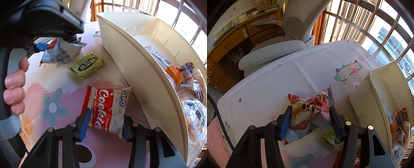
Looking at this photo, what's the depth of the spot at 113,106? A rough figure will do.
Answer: Approximately 97 mm.
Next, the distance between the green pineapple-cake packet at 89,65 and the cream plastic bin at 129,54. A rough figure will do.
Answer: Around 77 mm.
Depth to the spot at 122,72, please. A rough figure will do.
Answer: That's 159 mm.
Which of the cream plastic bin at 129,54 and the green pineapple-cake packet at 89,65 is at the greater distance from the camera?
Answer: the green pineapple-cake packet
